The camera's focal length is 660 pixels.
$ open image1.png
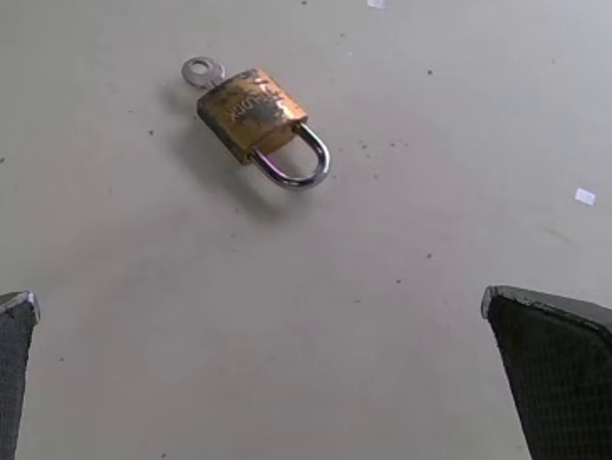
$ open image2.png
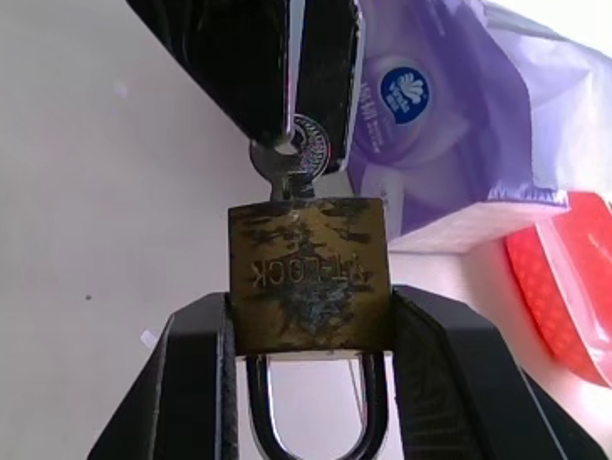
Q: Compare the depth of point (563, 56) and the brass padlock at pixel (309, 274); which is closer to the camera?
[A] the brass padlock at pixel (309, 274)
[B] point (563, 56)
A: [A]
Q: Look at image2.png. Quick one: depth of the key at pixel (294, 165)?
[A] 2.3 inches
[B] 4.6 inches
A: [B]
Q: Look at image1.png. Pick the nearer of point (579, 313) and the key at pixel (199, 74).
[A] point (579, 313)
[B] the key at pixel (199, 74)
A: [A]
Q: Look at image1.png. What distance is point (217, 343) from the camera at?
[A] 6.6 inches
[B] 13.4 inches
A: [A]
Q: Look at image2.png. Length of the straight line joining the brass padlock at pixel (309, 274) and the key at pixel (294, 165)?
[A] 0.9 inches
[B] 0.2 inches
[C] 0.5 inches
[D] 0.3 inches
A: [A]
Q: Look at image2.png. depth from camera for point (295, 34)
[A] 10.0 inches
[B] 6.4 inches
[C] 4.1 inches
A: [C]
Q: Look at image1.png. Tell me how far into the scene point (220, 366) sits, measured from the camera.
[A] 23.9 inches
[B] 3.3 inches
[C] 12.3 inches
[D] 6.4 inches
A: [D]
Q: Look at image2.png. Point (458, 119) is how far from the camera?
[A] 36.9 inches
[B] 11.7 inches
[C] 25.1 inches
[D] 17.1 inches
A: [B]
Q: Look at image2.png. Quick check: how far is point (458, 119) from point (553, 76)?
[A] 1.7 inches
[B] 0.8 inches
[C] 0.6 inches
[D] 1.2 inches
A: [A]
